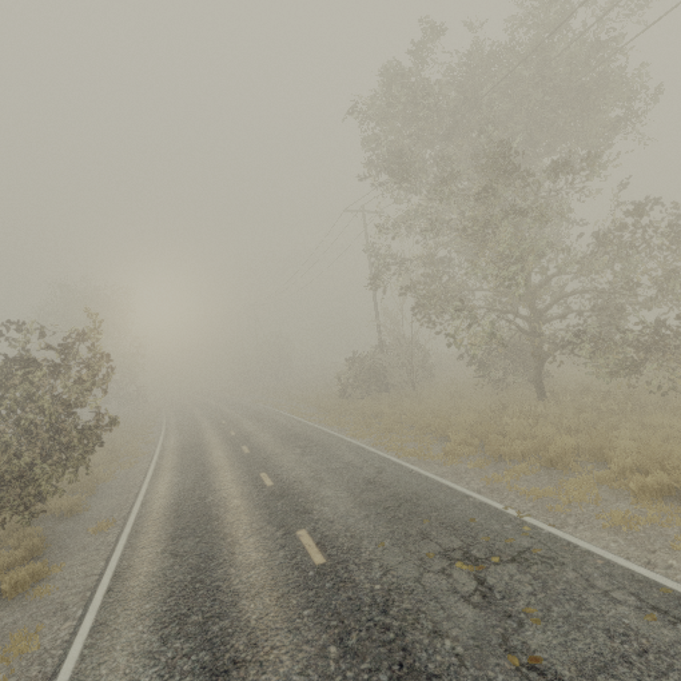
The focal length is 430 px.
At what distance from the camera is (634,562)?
613 cm

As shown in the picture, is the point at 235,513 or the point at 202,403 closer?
the point at 235,513

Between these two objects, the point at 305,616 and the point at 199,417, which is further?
the point at 199,417

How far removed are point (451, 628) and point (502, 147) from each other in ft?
37.2

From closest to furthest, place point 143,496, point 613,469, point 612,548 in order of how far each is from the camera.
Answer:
point 612,548 → point 613,469 → point 143,496

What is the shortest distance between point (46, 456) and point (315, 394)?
2123 centimetres

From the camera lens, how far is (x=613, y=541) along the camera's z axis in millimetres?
6911

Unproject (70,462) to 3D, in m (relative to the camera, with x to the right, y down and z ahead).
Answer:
(-7.39, 3.31, 11.69)

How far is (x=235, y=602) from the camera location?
651cm

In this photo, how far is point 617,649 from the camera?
15.0ft

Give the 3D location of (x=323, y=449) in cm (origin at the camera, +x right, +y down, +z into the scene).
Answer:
(-61, 379, 1526)

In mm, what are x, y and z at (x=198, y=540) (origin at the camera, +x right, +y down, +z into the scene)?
(-2985, 4145, 9121)

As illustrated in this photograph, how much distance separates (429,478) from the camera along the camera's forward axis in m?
10.7

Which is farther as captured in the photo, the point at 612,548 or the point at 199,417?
the point at 199,417

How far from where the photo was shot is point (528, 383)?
829 inches

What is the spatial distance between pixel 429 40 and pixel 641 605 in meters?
16.2

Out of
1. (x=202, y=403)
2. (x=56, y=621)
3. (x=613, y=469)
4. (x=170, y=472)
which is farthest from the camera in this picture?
(x=202, y=403)

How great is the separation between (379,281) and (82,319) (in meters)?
32.7

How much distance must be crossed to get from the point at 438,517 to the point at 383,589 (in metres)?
2.45

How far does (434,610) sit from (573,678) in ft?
5.43

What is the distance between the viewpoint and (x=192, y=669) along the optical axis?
17.4 ft
